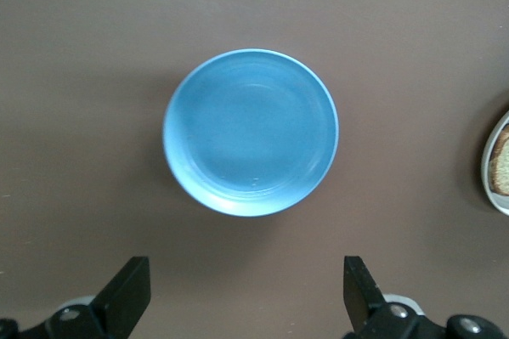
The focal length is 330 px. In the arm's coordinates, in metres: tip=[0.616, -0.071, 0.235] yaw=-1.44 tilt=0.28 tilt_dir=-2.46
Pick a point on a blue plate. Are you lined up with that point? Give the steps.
Blue plate: at (251, 130)
Where the gripper would land: (229, 127)
Error right in the picture ≈ 0.027 m
Error up in the picture ≈ -0.005 m
Picture right, in the arm's axes = (cos(yaw), sin(yaw)) = (cos(-1.44), sin(-1.44)) = (0.130, -0.991)
Picture up, in the arm's axes = (-sin(yaw), cos(yaw)) = (0.991, 0.130)
Move = error right * picture right + error up * picture up = 0.027 * (0.130, -0.991) + (-0.005) * (0.991, 0.130) = (-0.001, -0.027) m
Goal = tip + move = (0.616, -0.071) + (-0.001, -0.027) = (0.615, -0.098) m
Length of the move = sqrt((-0.001)^2 + (-0.027)^2) = 0.027 m
Lined up (within 0.02 m)? 0.027 >= 0.02, so no
